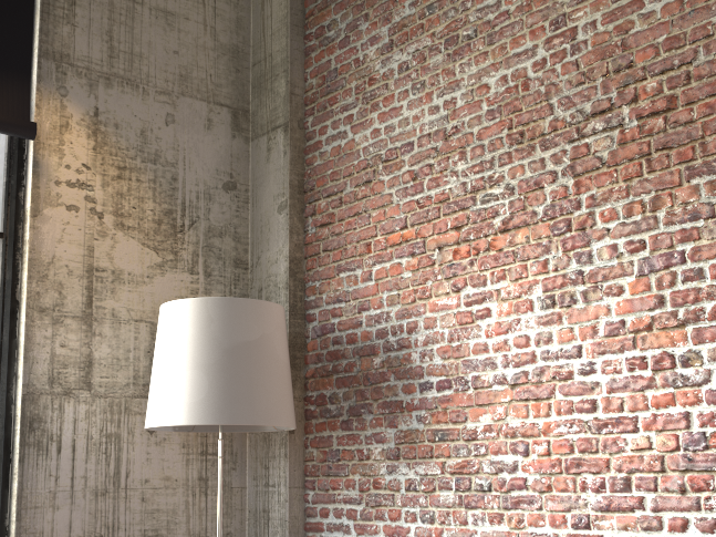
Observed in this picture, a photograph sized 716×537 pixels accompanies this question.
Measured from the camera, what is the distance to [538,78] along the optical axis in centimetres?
412

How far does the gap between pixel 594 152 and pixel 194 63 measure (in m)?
2.54

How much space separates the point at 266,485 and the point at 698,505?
245cm

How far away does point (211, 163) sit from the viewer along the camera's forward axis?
5.43 m

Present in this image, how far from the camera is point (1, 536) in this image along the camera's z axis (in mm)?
4425

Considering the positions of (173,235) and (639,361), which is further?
(173,235)

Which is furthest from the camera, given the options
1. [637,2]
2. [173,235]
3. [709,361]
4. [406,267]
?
[173,235]

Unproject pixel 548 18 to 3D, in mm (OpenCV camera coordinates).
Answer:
(788, -1033, 4116)

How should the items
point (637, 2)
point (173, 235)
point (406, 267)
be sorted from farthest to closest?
point (173, 235) > point (406, 267) > point (637, 2)

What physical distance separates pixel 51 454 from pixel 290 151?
6.54 feet

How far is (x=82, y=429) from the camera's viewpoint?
469 centimetres

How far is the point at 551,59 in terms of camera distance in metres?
4.06

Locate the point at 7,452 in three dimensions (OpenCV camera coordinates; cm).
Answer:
(-163, 85, 451)

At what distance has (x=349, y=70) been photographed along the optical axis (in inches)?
203

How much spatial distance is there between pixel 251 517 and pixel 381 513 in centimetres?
94

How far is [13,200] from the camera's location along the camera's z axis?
475 centimetres

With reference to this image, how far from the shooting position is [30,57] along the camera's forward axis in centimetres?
483

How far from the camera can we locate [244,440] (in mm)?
5251

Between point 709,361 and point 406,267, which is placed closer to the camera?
point 709,361

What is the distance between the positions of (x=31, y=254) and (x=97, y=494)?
1194mm

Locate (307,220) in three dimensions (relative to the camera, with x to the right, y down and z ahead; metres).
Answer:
(-0.27, -0.25, 5.28)

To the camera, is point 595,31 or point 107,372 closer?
point 595,31

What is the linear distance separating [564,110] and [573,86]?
0.32ft
